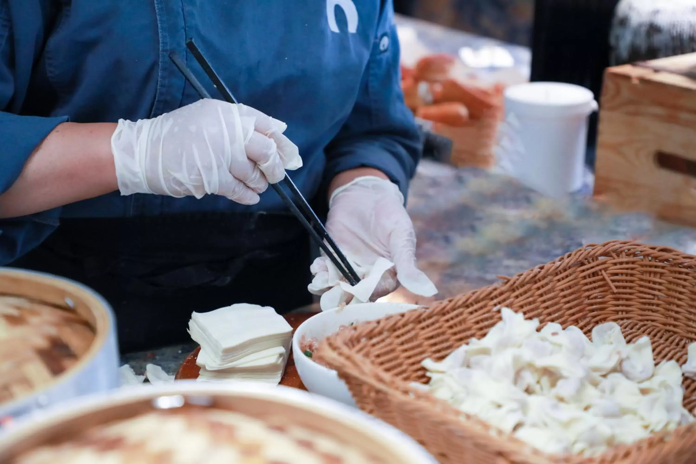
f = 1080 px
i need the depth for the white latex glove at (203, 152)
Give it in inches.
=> 35.6
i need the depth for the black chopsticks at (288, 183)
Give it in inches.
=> 37.9
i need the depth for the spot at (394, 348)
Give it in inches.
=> 31.9
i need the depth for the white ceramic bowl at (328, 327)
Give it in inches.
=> 36.0
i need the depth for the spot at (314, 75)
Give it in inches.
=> 40.3
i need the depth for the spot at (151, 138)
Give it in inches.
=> 35.5
